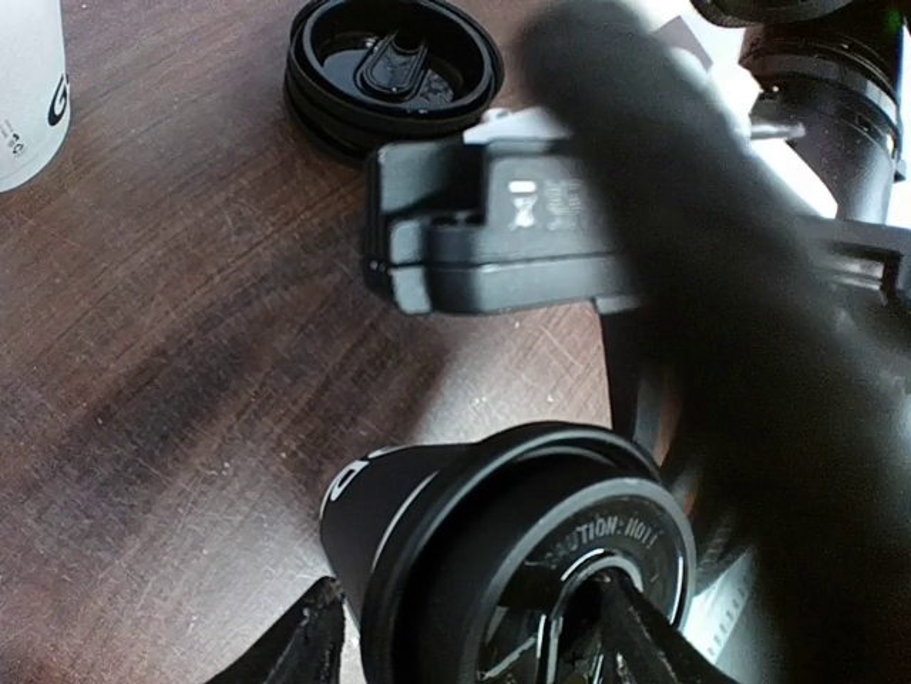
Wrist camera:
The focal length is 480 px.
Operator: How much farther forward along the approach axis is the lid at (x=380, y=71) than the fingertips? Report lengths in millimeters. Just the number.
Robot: 146
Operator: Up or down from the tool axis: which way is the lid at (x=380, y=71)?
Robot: up
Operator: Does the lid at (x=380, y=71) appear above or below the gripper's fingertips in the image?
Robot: Above
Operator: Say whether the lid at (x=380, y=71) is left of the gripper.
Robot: Yep
